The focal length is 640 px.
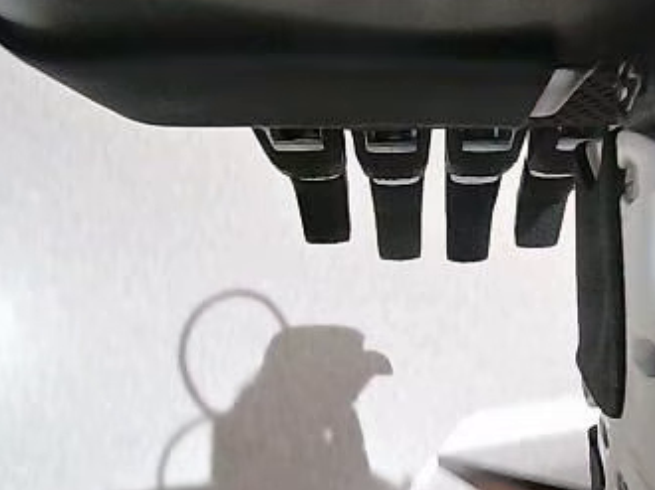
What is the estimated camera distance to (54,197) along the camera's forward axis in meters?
0.607

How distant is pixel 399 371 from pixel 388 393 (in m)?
0.023

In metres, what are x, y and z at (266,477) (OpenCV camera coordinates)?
(-0.049, 0.190, 0.528)

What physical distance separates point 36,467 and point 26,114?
308 mm

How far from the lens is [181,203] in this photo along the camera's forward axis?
2.018 feet

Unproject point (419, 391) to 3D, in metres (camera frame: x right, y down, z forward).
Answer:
(0.082, 0.132, 0.566)

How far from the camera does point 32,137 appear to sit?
627 millimetres

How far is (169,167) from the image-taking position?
62.8 cm

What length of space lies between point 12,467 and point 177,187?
26.1 centimetres

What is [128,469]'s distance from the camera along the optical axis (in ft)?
1.717

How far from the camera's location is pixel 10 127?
2.062 feet

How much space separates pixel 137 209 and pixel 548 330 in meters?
0.394

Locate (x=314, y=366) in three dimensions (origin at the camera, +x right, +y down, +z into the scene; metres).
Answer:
(-0.011, 0.106, 0.567)

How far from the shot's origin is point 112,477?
1.708ft

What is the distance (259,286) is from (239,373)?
0.262 ft

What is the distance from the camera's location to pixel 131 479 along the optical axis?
52.1 centimetres

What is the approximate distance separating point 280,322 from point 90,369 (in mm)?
153

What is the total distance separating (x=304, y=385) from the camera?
55.9 cm
